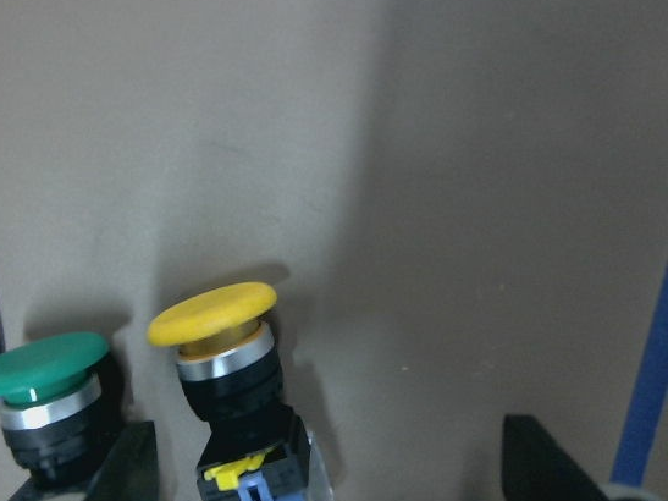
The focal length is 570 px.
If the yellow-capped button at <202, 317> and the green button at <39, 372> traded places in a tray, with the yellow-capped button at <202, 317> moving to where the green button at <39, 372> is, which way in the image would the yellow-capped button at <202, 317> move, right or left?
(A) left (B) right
A
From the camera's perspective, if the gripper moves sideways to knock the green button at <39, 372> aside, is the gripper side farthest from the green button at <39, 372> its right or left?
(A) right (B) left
A
